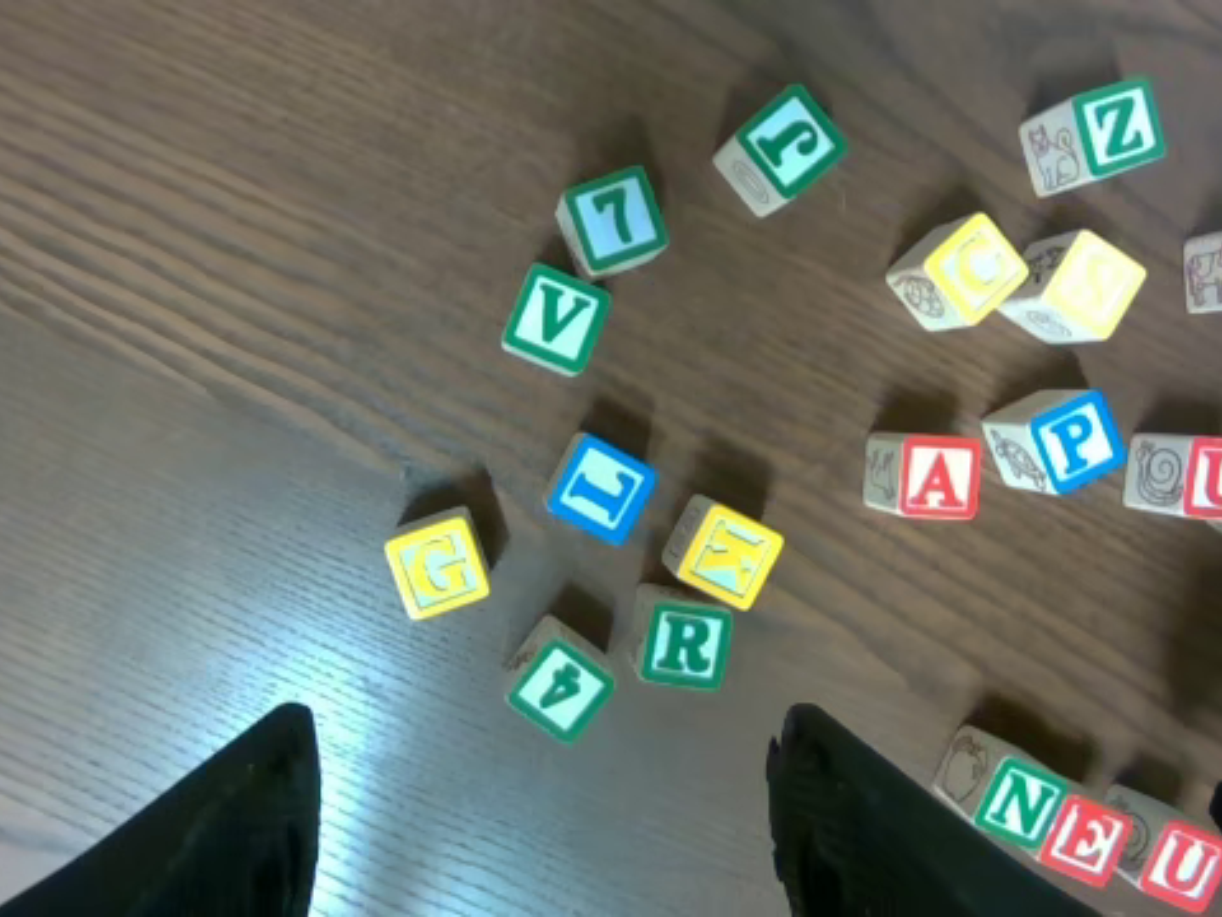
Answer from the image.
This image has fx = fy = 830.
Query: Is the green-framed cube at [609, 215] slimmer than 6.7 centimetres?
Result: Yep
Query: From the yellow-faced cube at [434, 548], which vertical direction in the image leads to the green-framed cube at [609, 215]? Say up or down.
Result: Up
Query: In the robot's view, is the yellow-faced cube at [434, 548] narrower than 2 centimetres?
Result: Nope
